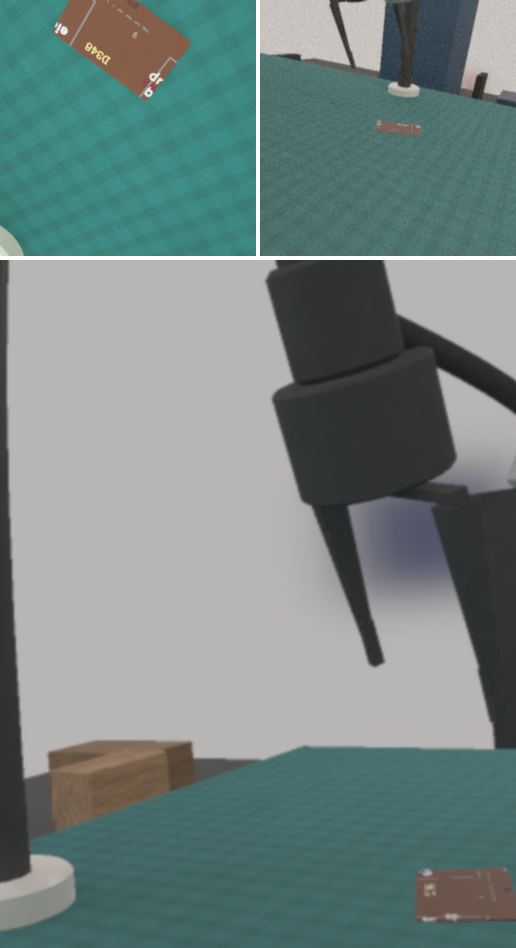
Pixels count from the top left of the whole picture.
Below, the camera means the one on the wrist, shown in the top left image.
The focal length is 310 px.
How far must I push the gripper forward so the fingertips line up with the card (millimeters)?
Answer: 128 millimeters.
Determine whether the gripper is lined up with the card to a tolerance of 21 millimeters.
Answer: Yes.
